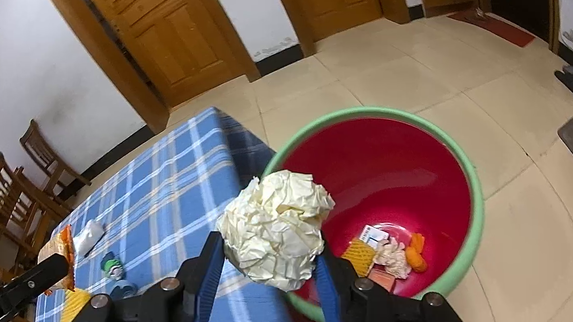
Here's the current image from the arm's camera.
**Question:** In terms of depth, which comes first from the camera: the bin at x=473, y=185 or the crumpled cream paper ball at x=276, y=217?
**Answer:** The crumpled cream paper ball.

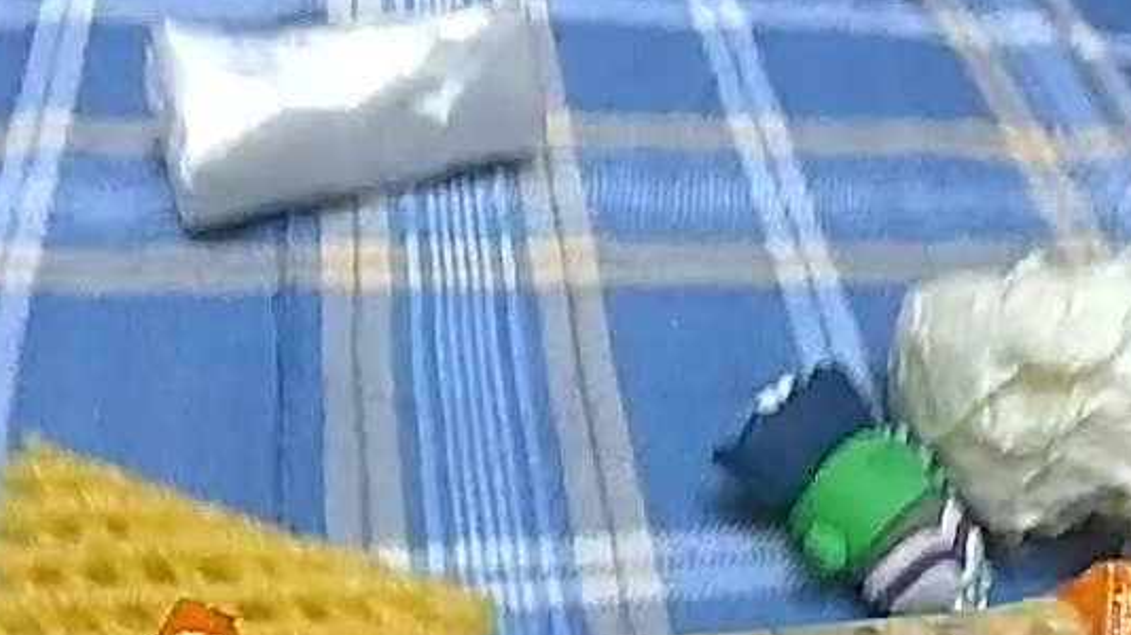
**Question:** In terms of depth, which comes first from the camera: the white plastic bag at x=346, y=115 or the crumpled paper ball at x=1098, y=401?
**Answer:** The crumpled paper ball.

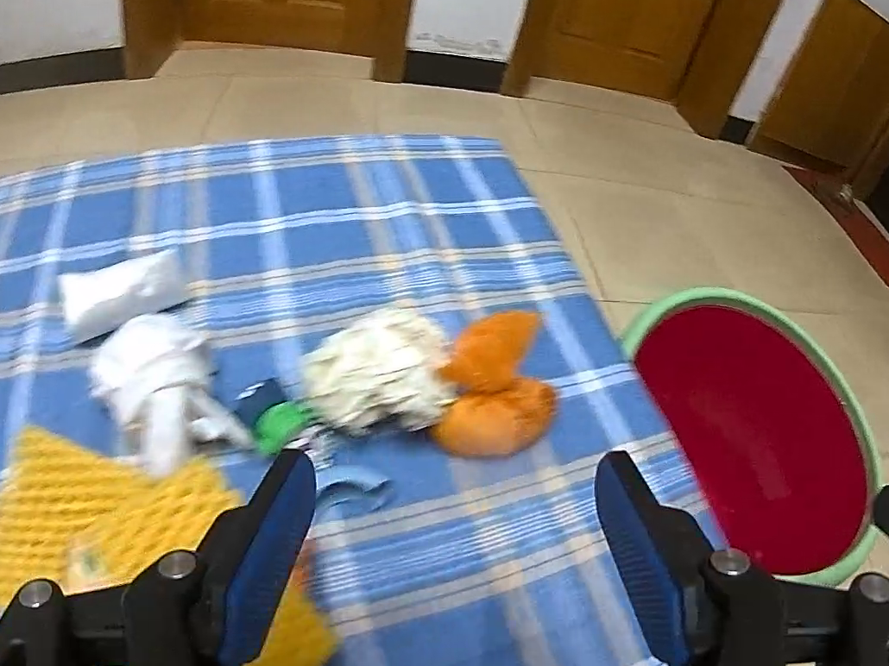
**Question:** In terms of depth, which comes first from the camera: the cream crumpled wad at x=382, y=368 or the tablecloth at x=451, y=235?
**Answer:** The cream crumpled wad.

